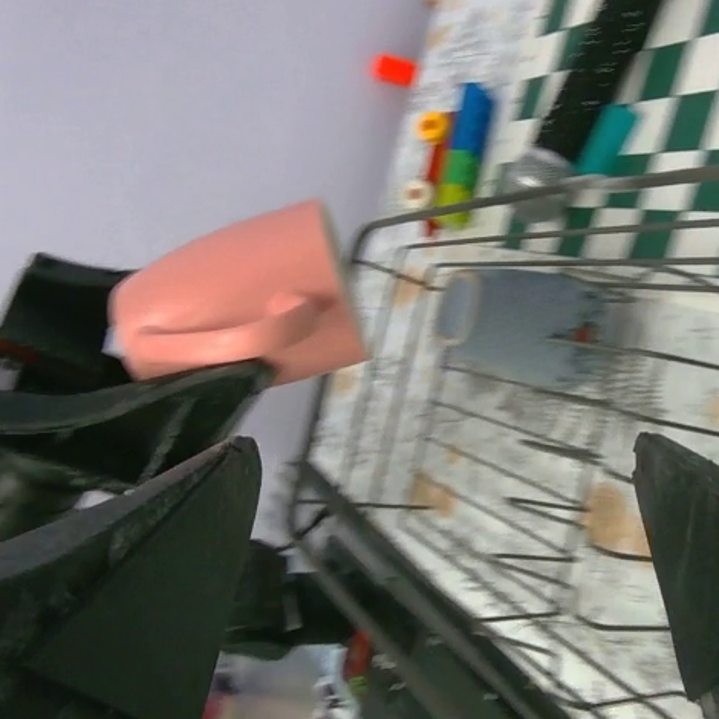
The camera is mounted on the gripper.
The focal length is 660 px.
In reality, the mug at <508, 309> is 2.5 inches wide.
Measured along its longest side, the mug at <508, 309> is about 3.7 inches.
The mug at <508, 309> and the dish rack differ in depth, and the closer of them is the mug.
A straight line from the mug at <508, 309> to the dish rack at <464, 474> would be 8.0 inches long.
